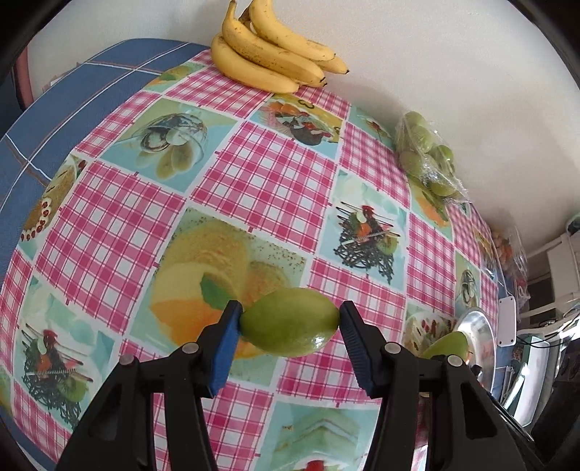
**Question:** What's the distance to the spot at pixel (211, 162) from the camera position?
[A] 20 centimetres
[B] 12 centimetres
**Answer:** [A] 20 centimetres

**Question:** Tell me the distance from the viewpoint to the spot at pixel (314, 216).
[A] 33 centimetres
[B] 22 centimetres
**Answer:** [B] 22 centimetres

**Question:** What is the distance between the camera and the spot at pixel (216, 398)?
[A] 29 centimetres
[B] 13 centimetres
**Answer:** [B] 13 centimetres

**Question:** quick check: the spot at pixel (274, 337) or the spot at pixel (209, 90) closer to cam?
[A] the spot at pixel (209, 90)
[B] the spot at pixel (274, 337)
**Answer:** [B] the spot at pixel (274, 337)

